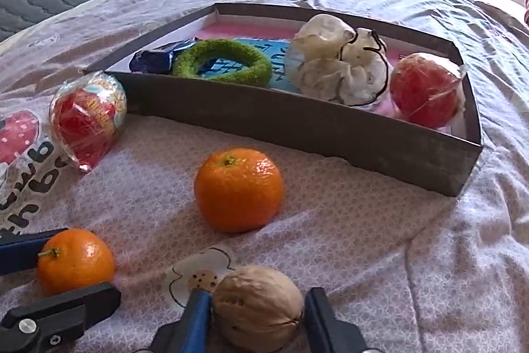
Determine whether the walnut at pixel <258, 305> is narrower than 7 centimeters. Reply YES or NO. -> YES
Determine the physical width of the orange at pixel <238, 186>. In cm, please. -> 3.9 centimeters
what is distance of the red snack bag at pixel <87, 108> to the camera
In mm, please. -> 165 millimeters
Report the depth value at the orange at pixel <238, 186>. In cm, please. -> 13.5 centimeters
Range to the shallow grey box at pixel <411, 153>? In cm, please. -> 16.0 centimeters
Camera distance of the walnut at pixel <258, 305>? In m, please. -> 0.106 meters
